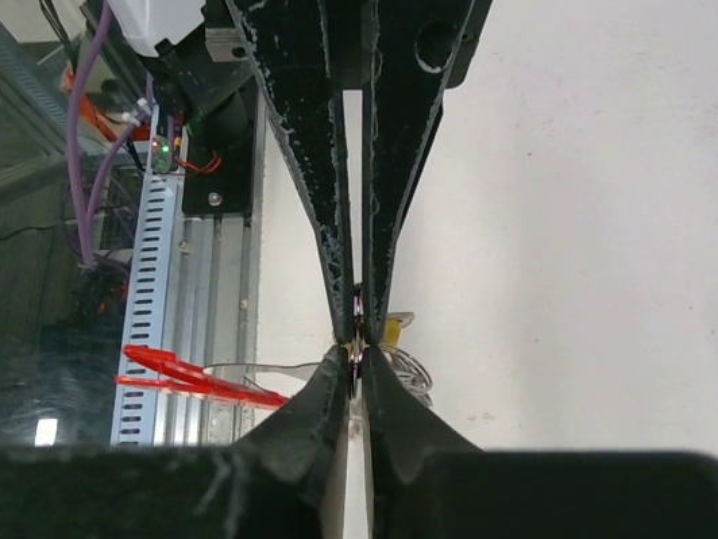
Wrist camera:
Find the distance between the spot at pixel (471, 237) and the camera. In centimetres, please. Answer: 50.8 cm
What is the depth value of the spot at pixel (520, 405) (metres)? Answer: 0.446 m
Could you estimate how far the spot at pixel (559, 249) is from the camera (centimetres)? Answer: 49.9 cm
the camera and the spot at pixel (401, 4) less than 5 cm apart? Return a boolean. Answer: false
